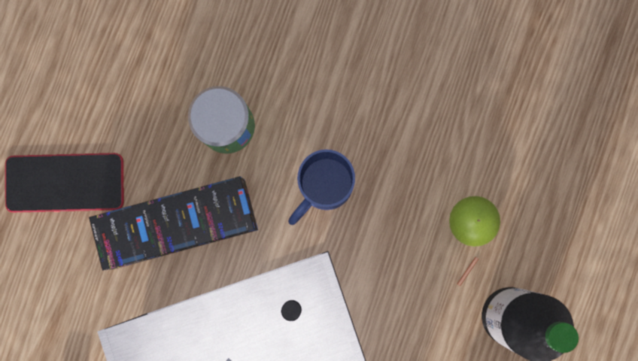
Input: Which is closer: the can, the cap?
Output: The cap
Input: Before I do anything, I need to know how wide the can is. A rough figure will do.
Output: 7 cm
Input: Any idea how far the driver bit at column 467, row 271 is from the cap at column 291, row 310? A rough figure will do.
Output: 35 cm
